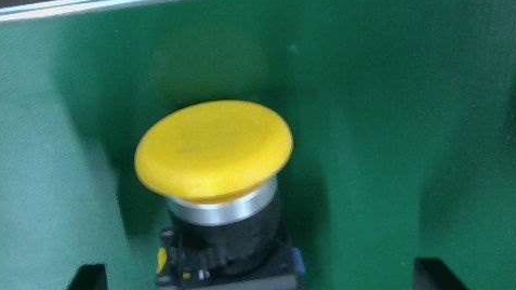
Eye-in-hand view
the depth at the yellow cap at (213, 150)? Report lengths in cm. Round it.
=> About 13cm.
